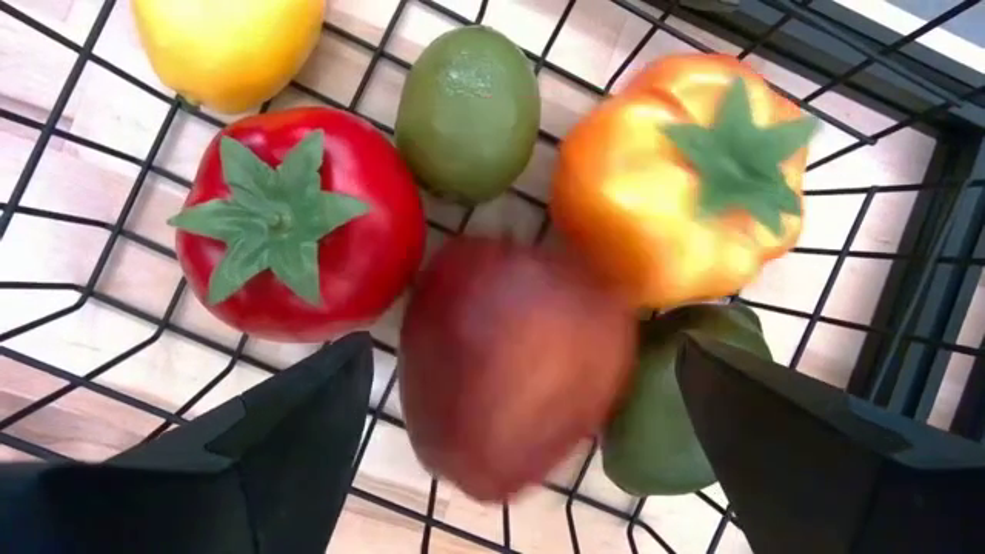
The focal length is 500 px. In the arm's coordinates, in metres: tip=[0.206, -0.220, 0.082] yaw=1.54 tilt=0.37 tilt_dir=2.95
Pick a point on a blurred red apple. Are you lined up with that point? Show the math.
Blurred red apple: at (516, 362)
Where the gripper would land: (525, 345)
Offset right in the picture: about -0.002 m
Offset up in the picture: about -0.004 m
Picture right, in the arm's axes = (cos(yaw), sin(yaw)) = (cos(1.54), sin(1.54)) = (0.031, 1.000)
Picture up, in the arm's axes = (-sin(yaw), cos(yaw)) = (-1.000, 0.031)
Move = offset right * picture right + offset up * picture up = -0.002 * (0.031, 1.000) + (-0.004) * (-1.000, 0.031) = (0.004, -0.002) m
New position = tip + move = (0.206, -0.220) + (0.004, -0.002) = (0.210, -0.222) m
Distance to move = sqrt(0.004^2 + (-0.002)^2) = 0.004 m
Lined up (within 0.02 m)? 0.004 < 0.02, so yes
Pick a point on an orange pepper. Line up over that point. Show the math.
Orange pepper: at (687, 176)
Where the gripper would land: (525, 345)
Offset right in the picture: about 0.049 m
Offset up in the picture: about 0.047 m
Picture right, in the arm's axes = (cos(yaw), sin(yaw)) = (cos(1.54), sin(1.54)) = (0.031, 1.000)
Picture up, in the arm's axes = (-sin(yaw), cos(yaw)) = (-1.000, 0.031)
Move = offset right * picture right + offset up * picture up = 0.049 * (0.031, 1.000) + 0.047 * (-1.000, 0.031) = (-0.045, 0.050) m
New position = tip + move = (0.206, -0.220) + (-0.045, 0.050) = (0.161, -0.170) m
Distance to move = sqrt((-0.045)^2 + 0.050^2) = 0.067 m
Lined up to begin with (within 0.02 m)? 0.067 >= 0.02, so no
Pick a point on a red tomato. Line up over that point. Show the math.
Red tomato: at (293, 216)
Where the gripper would land: (525, 345)
Offset right in the picture: about -0.058 m
Offset up in the picture: about 0.032 m
Picture right, in the arm's axes = (cos(yaw), sin(yaw)) = (cos(1.54), sin(1.54)) = (0.031, 1.000)
Picture up, in the arm's axes = (-sin(yaw), cos(yaw)) = (-1.000, 0.031)
Move = offset right * picture right + offset up * picture up = -0.058 * (0.031, 1.000) + 0.032 * (-1.000, 0.031) = (-0.034, -0.057) m
New position = tip + move = (0.206, -0.220) + (-0.034, -0.057) = (0.172, -0.277) m
Distance to move = sqrt((-0.034)^2 + (-0.057)^2) = 0.066 m
Lined up to begin with (within 0.02 m)? 0.066 >= 0.02, so no
